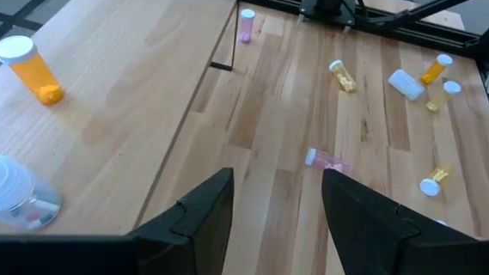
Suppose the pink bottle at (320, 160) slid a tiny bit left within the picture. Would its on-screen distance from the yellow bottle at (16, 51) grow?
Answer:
no
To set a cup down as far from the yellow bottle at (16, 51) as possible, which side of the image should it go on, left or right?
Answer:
right
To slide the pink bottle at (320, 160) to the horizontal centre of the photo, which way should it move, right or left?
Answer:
left
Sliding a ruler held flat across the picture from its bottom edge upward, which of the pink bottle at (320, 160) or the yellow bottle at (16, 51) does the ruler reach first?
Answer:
the pink bottle
